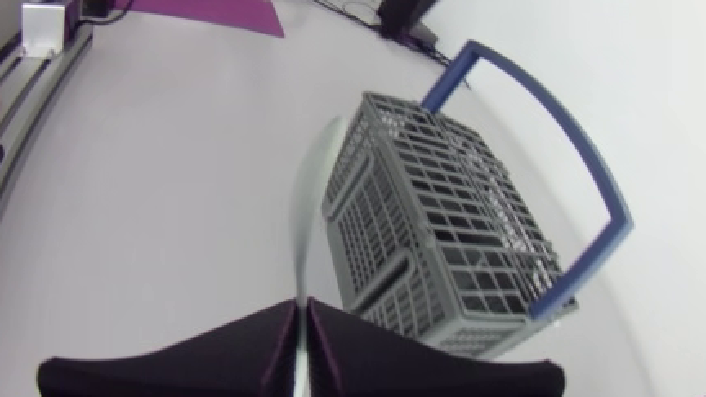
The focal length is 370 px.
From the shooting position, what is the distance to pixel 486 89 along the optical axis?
3.145 ft

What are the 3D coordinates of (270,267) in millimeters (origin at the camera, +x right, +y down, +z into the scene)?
(-68, 57, 298)

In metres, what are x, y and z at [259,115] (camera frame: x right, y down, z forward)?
(-0.114, -0.104, 0.441)

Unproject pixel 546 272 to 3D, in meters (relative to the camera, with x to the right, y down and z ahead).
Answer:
(0.155, 0.056, 0.262)

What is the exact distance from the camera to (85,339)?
184mm

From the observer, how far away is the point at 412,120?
0.324 metres

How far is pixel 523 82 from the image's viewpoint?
24.7 centimetres

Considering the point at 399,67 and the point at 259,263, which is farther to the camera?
the point at 399,67

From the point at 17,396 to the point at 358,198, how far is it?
303 mm

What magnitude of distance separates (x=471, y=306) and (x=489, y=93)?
0.880 metres

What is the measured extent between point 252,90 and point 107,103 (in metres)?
0.197

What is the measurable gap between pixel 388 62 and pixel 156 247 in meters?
0.703

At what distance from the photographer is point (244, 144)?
1.282 ft

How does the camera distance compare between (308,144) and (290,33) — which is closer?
(308,144)

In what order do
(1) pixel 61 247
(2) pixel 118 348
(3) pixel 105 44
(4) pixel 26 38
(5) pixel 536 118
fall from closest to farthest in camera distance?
(2) pixel 118 348 < (1) pixel 61 247 < (4) pixel 26 38 < (3) pixel 105 44 < (5) pixel 536 118

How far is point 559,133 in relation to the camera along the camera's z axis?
2.458 ft

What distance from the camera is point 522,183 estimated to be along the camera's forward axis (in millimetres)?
691

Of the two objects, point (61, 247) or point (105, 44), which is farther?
point (105, 44)

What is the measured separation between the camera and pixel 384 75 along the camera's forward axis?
744 mm

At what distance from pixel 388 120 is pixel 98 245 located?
25.4 centimetres

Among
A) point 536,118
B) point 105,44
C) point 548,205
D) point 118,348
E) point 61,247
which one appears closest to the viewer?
point 118,348

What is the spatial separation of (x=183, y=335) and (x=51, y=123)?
0.264 metres

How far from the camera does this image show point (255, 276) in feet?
0.936
